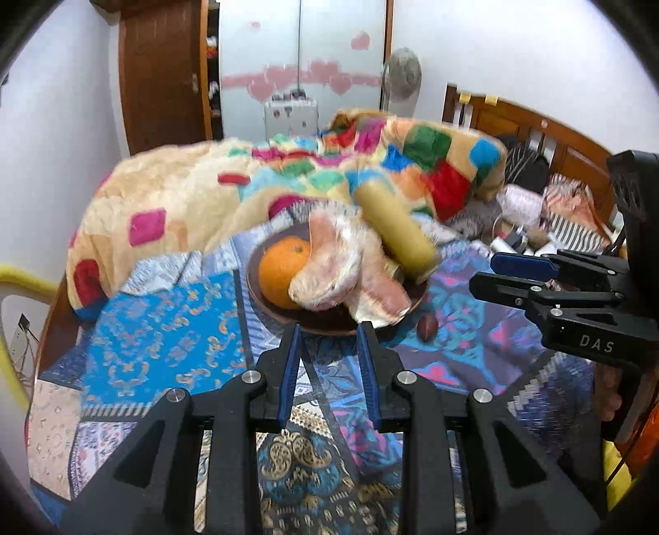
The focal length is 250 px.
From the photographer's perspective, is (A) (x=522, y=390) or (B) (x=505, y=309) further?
(B) (x=505, y=309)

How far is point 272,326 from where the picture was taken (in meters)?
0.225

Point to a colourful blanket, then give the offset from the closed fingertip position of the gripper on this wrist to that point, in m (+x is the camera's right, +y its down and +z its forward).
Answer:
(255, 193), offset (-0.141, -0.170, 0.319)

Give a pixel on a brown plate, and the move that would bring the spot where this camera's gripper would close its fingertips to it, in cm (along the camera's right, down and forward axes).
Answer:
(313, 322), offset (-1.4, 1.3, 7.8)

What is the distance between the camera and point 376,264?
0.723 feet

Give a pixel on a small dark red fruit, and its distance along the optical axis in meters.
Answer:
[427, 327], 0.215 meters

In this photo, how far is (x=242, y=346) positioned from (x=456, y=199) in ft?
1.976

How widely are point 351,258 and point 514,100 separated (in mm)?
1508

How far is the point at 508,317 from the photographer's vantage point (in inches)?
8.90

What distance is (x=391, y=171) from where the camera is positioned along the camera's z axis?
24.77 inches

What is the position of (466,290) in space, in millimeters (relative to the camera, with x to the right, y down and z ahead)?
(156, 29, 260)

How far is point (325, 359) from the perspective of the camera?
0.200 m

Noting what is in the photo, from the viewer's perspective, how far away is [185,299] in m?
0.242

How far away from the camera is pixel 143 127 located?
168.1cm

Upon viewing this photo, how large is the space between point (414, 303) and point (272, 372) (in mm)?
165

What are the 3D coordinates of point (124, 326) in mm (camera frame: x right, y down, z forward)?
(-230, 68, 207)

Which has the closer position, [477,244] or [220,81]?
[477,244]

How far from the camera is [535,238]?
655mm

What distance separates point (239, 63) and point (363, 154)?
144.6 cm

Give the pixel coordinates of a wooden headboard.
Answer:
[535,128]

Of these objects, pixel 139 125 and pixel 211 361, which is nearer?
pixel 211 361
